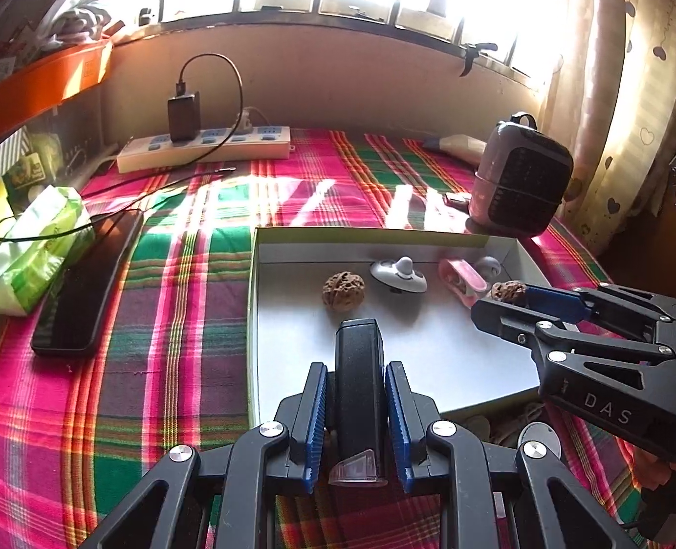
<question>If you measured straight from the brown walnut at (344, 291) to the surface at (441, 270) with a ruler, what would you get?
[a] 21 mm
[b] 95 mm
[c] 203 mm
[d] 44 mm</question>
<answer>[b] 95 mm</answer>
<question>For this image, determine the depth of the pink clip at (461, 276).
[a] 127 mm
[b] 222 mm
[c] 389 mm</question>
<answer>[b] 222 mm</answer>
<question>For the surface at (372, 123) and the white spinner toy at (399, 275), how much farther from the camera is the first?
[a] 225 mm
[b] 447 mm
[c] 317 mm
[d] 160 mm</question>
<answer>[c] 317 mm</answer>
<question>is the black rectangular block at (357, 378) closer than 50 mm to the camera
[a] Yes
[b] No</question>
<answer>[b] No</answer>
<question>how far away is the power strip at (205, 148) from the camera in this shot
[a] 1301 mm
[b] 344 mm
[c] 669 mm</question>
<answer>[b] 344 mm</answer>
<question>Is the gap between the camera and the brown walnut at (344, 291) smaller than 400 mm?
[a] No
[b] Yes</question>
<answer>[b] Yes</answer>
